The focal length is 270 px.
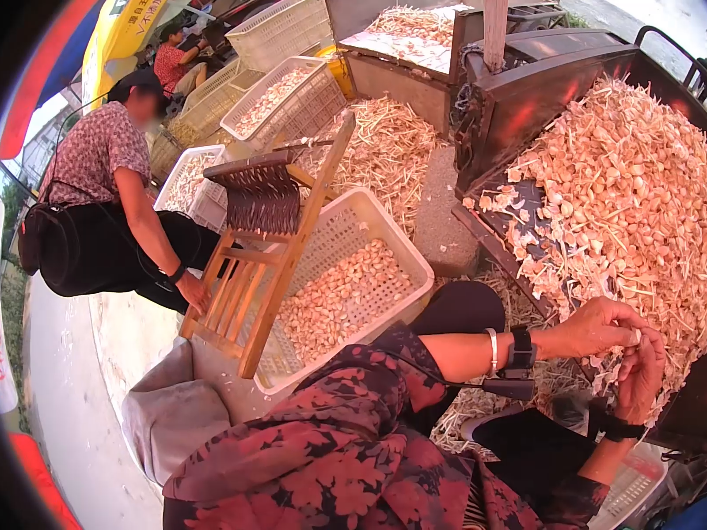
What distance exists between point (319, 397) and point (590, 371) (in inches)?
16.78

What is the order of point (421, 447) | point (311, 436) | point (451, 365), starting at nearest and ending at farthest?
point (311, 436) → point (421, 447) → point (451, 365)

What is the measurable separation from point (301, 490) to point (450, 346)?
0.761 feet

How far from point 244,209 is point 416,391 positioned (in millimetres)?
647

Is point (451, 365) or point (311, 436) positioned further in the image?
point (451, 365)

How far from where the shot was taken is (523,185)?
41.9 centimetres

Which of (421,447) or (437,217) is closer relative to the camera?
(421,447)

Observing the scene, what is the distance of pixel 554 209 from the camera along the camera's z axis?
15.23 inches

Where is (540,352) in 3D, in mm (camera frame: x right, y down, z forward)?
(207, 99, 242)

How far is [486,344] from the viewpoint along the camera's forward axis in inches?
10.72

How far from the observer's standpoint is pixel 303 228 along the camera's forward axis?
64.6 centimetres

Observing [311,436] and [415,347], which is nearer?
[311,436]

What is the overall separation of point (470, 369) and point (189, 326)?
679 mm

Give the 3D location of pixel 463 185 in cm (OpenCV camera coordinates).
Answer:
(18.1, -13.5, 41.8)

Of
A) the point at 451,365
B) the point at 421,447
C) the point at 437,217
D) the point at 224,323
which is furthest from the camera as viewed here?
the point at 437,217

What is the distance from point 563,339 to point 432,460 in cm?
19.2

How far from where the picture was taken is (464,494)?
165mm

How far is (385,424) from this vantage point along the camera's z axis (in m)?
0.228

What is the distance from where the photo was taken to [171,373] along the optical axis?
28.67 inches

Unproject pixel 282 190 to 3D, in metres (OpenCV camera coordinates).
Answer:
(-0.174, -0.178, 0.628)

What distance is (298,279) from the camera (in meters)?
0.851

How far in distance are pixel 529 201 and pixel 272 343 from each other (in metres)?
0.733

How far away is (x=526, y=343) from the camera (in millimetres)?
250
